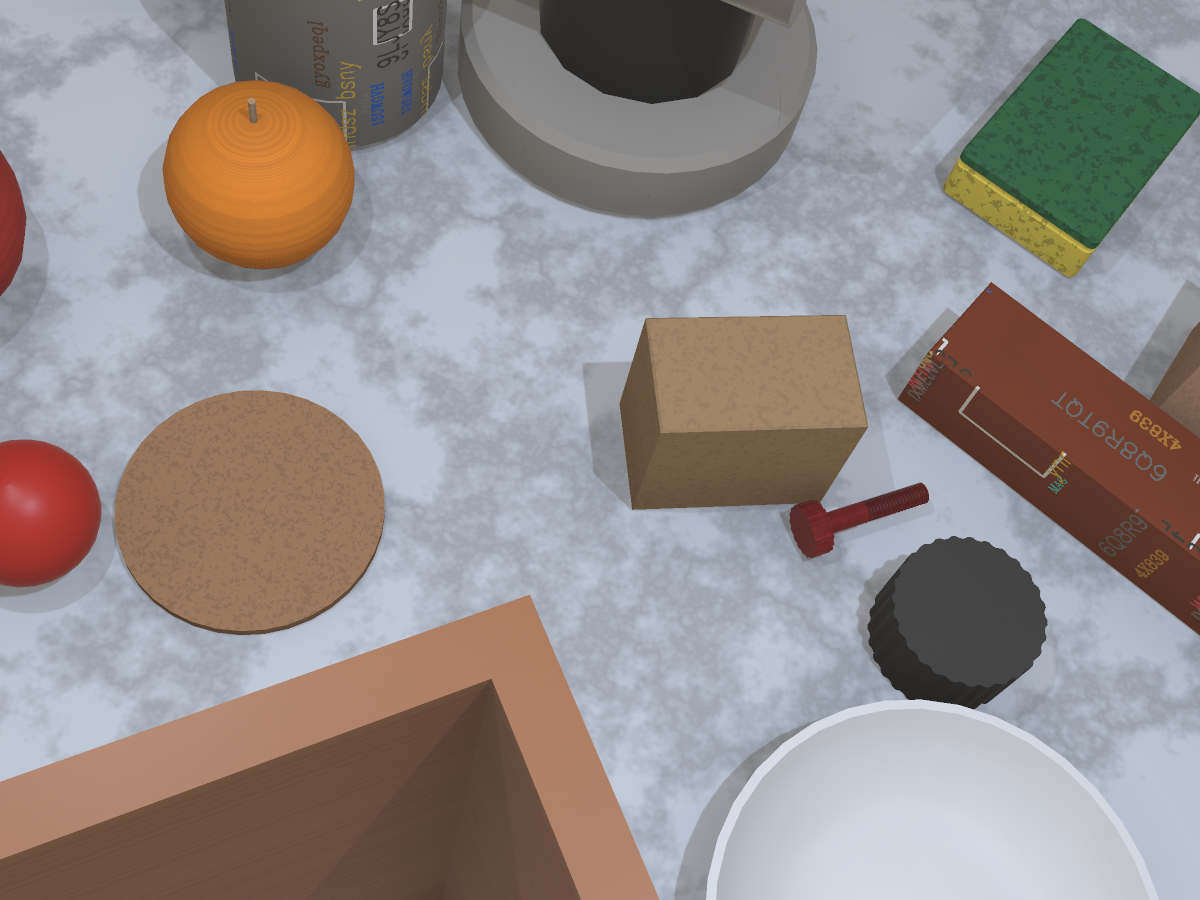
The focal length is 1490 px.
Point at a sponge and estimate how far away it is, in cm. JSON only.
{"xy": [1073, 146], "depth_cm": 58.7}
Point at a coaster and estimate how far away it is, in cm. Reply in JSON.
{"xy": [250, 512], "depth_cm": 49.7}
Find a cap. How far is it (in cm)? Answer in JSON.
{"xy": [957, 623], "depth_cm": 48.7}
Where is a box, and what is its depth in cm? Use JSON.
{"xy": [740, 410], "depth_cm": 47.4}
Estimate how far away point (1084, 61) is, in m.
0.61
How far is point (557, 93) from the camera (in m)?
0.55
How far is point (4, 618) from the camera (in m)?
0.47
